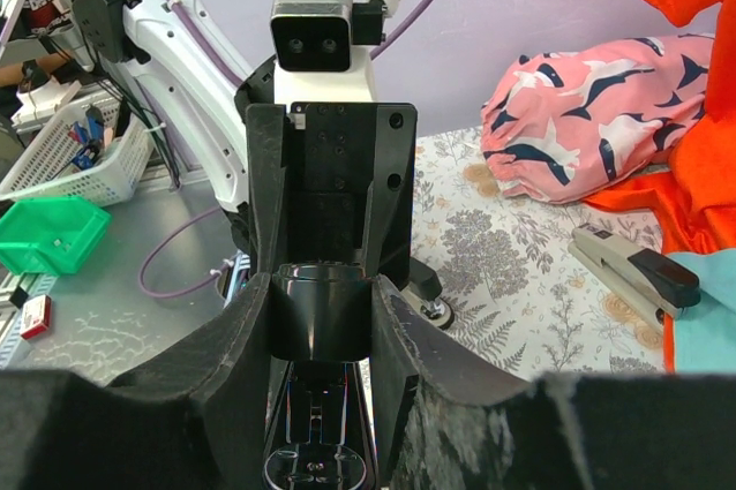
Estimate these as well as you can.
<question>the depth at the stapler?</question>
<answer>474 millimeters.</answer>
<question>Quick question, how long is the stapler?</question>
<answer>Around 128 millimeters, longest side.</answer>
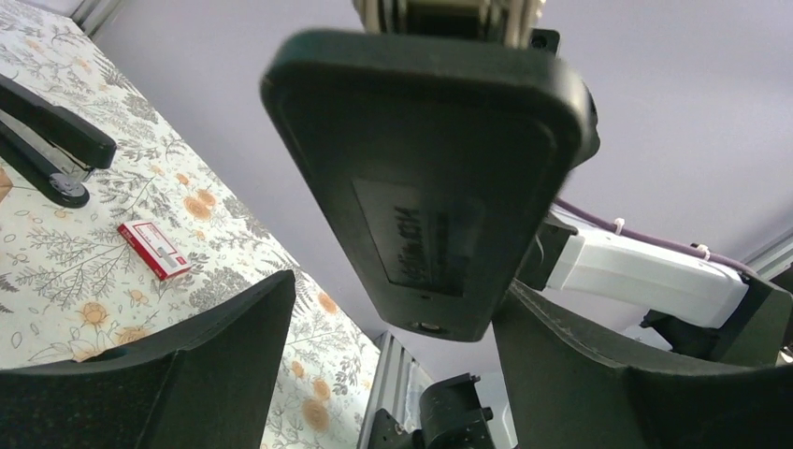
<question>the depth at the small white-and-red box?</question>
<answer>406 millimeters.</answer>
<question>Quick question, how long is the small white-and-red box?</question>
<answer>Around 71 millimeters, longest side.</answer>
